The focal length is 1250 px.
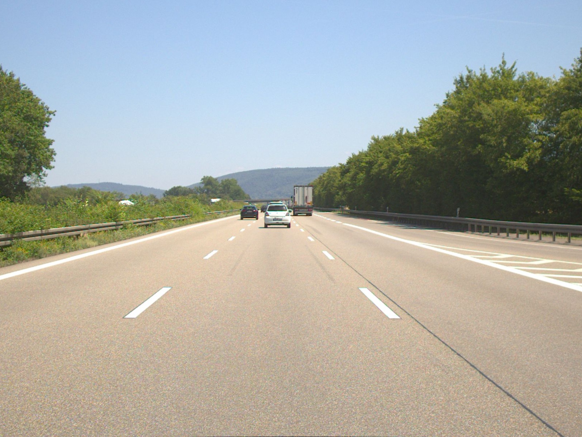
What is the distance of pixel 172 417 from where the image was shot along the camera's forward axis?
29.3 feet

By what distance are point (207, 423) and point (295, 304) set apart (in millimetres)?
10310

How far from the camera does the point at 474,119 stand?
77.3 metres

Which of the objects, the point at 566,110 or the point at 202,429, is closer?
the point at 202,429

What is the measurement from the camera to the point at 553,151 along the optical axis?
6810cm

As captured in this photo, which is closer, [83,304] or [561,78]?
[83,304]

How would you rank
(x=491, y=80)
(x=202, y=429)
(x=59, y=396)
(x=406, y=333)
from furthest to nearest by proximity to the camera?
(x=491, y=80), (x=406, y=333), (x=59, y=396), (x=202, y=429)

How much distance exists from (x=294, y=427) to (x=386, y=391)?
5.73ft

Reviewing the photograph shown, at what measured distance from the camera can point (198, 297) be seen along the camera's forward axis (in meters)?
19.9

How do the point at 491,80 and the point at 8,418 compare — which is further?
the point at 491,80

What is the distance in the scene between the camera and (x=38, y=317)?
53.9ft

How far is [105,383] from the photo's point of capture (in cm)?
1047

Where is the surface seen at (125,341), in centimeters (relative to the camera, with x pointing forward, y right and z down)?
(1360, -181, 134)

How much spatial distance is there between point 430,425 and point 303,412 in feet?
3.39

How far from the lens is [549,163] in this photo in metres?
68.7

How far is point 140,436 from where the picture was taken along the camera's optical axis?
8.13 m

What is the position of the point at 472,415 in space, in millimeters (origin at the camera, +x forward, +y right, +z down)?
(9010, 1312, 1410)

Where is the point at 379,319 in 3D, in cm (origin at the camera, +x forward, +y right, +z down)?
(1632, 115, 132)

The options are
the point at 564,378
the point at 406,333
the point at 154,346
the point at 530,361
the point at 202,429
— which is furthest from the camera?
the point at 406,333

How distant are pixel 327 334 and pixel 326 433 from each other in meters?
6.27

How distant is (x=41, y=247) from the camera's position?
34.1m

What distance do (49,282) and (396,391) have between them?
46.9ft

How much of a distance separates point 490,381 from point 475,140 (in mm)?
66260
